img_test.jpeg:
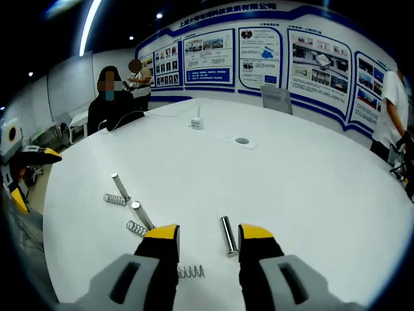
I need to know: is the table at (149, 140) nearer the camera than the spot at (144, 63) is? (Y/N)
Y

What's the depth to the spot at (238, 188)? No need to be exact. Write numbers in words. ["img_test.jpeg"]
twenty-four centimetres

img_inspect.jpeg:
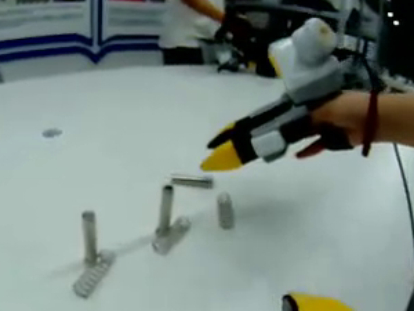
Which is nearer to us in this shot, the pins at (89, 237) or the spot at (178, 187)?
the pins at (89, 237)

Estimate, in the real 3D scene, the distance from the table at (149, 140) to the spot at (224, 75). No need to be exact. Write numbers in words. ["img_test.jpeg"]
two hundred thirteen centimetres

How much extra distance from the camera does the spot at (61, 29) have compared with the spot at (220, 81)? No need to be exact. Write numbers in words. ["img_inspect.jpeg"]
seventy-eight centimetres

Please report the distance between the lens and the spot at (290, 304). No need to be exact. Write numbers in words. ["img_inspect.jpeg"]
ten centimetres

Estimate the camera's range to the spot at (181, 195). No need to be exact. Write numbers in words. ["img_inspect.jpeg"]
thirty-eight centimetres

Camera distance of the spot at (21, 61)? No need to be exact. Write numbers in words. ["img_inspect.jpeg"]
one hundred seventy-seven centimetres

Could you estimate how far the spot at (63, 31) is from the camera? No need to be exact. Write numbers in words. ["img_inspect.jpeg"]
one hundred ninety-one centimetres

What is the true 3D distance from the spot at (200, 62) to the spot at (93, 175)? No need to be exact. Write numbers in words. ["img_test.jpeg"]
two hundred sixty-three centimetres

